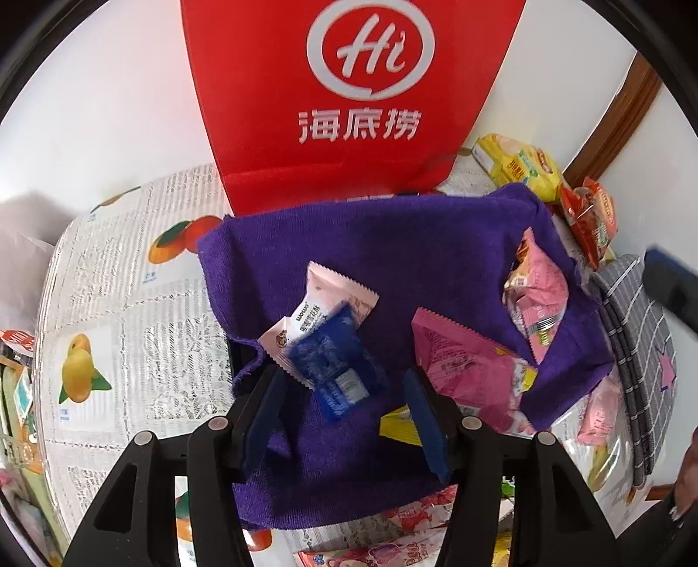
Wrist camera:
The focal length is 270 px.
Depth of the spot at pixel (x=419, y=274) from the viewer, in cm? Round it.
The camera sees the spot at pixel (x=419, y=274) at a depth of 22cm.
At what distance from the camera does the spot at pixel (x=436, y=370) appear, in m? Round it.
The distance between the lens and the spot at pixel (x=436, y=370) is 0.14m.
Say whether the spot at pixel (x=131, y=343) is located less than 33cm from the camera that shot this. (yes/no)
Yes.
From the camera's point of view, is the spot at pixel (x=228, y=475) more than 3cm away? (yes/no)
Yes.
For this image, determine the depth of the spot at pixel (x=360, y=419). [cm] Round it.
The spot at pixel (x=360, y=419) sits 17cm from the camera.
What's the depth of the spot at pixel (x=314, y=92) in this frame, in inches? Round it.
Measured from the camera, the spot at pixel (x=314, y=92) is 5in away.
